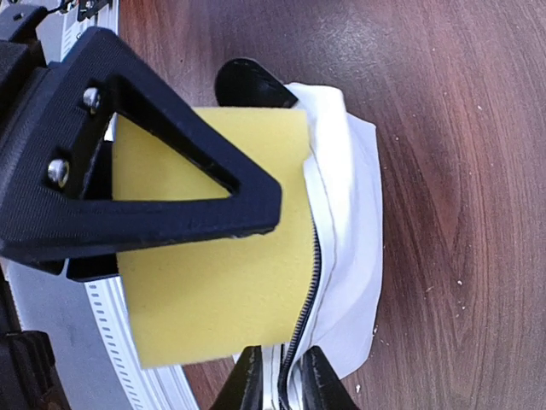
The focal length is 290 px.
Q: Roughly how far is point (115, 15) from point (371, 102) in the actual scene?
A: ~33 cm
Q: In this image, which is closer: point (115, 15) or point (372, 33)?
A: That would be point (372, 33).
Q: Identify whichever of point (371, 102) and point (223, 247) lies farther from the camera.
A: The more distant is point (371, 102).
